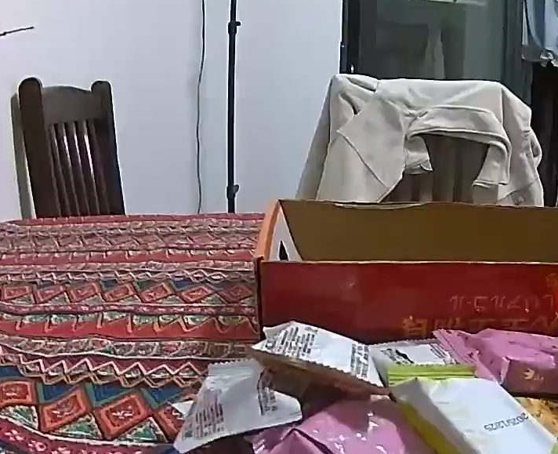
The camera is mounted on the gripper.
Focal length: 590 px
Question: Can you tell how far the spot at <152, 334> is from the camera? Reply in plain English.
Answer: The spot at <152, 334> lies at roughly 0.42 m from the camera.

Question: how far is it the spot at <404, 141> to the spot at <312, 190>
Reply in plain English.
Answer: Straight-line distance, the spot at <404, 141> to the spot at <312, 190>: 0.24 m.

Question: Please give distance of the spot at <223, 36> from the spot at <444, 165>. Reply in plain English.
Answer: The spot at <223, 36> and the spot at <444, 165> are 0.95 m apart.

Question: So which is further, the spot at <444, 165> or the spot at <190, 263>? Reply in plain English.
Answer: Given the spot at <444, 165> and the spot at <190, 263>, the farther one from the lens is the spot at <444, 165>.

